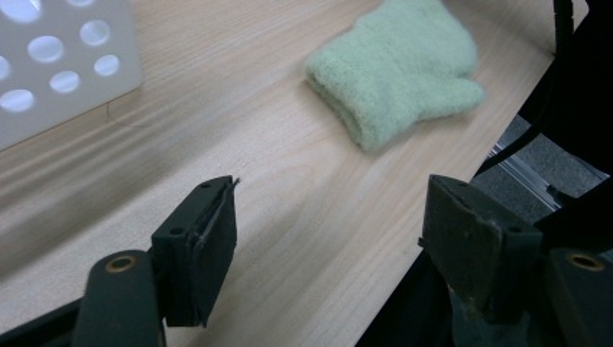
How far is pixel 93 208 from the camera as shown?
0.114 m

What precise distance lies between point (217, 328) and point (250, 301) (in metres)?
0.014

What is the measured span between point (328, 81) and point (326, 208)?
0.203ft

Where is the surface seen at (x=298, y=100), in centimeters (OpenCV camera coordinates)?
(-0.4, -3.8, 16.4)

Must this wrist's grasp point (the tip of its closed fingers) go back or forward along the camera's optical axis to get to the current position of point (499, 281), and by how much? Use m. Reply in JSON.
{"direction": "back", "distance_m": 0.048}

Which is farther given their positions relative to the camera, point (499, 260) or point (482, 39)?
point (482, 39)

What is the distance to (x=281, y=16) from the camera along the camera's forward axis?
0.188 meters

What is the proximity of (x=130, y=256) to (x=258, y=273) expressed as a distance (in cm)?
6.1

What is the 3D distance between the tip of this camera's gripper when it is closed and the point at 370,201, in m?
0.042

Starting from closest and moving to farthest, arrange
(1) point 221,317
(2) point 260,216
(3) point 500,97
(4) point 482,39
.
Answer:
(1) point 221,317
(2) point 260,216
(3) point 500,97
(4) point 482,39

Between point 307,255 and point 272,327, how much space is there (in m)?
0.030

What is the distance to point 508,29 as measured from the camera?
254 millimetres

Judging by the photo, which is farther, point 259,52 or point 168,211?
point 259,52

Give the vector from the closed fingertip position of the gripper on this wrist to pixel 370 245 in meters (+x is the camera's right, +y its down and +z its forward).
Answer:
(0.019, 0.024, 0.026)

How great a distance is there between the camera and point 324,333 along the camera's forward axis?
11.8cm

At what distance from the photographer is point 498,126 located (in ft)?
0.652

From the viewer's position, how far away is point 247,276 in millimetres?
120

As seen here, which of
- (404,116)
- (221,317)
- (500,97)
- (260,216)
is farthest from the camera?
(500,97)

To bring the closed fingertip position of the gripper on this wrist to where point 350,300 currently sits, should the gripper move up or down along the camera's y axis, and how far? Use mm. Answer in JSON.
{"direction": "down", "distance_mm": 44}

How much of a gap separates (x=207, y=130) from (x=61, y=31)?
0.199 feet

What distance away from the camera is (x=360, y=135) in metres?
0.153

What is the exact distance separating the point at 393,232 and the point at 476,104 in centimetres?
9.5

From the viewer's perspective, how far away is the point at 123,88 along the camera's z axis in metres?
0.132

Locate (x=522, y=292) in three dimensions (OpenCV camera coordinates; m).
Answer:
(0.046, 0.025, 0.067)

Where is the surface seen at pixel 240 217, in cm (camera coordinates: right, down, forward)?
(-2.7, 1.8, 12.9)

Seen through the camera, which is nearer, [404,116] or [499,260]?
[499,260]

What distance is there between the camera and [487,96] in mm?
209
